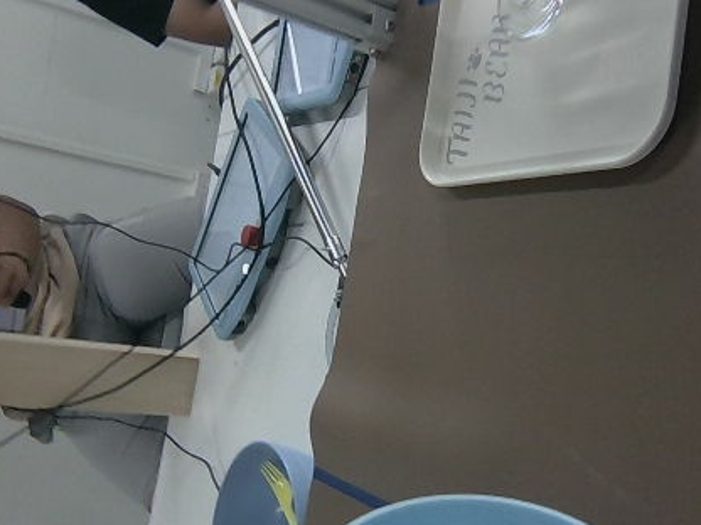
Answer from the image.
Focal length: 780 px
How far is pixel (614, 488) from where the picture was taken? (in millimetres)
That's 390 millimetres.
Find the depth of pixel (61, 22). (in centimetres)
About 236.5 centimetres from the camera.
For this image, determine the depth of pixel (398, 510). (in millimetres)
192 millimetres from the camera.
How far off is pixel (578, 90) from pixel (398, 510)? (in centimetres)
The distance is about 33.9 centimetres.
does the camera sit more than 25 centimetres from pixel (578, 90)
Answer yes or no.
Yes
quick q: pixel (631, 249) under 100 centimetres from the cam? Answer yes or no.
Yes
